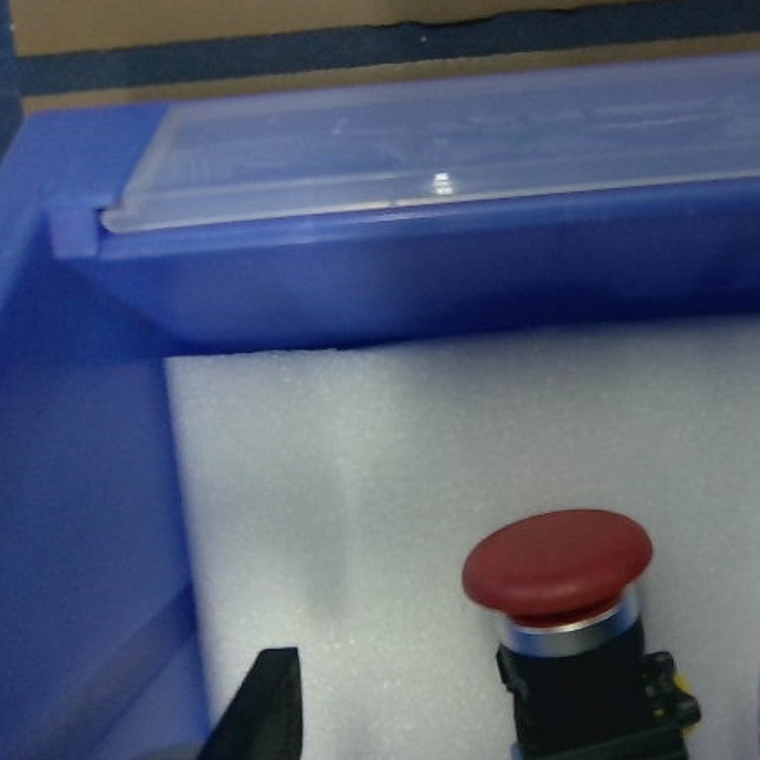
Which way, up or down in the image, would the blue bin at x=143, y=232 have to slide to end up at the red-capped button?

down

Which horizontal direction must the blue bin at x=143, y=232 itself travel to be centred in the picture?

right

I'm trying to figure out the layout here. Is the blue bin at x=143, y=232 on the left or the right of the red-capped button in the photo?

left

